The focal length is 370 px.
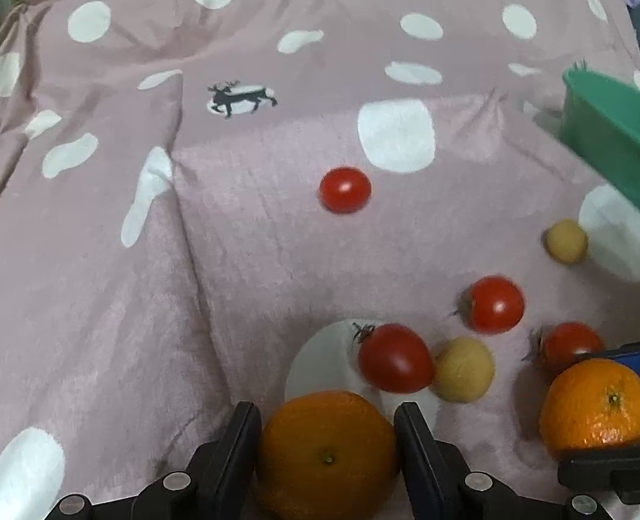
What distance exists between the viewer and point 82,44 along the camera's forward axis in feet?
1.283

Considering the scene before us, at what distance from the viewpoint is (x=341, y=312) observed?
0.581 feet

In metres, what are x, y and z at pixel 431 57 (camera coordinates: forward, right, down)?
(0.427, 0.144, -0.276)

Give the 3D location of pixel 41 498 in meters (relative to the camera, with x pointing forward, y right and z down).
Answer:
(0.107, -0.133, 0.103)

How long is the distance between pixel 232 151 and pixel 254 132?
0.071 ft

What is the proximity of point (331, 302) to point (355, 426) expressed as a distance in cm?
9.0

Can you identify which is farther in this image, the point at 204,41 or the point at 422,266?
the point at 204,41

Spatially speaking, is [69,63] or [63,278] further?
[69,63]

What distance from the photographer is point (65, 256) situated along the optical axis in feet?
0.705

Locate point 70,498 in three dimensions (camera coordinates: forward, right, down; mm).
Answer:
(58, -60, 52)

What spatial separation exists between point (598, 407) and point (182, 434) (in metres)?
0.140

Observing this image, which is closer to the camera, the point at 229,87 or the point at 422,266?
the point at 422,266

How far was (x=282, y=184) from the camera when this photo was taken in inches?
9.28

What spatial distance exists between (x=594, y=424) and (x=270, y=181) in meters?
0.217

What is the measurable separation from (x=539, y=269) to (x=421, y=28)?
1.590 feet

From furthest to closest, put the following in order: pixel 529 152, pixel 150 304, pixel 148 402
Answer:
pixel 529 152
pixel 150 304
pixel 148 402

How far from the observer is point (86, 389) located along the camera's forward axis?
0.149 metres

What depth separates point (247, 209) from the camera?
8.72 inches

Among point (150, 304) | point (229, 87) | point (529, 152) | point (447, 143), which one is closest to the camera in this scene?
point (150, 304)

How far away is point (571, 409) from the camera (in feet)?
0.306

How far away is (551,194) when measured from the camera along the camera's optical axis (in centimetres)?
22.0

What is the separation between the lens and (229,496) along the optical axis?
0.071 metres

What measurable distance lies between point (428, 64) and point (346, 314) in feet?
1.260
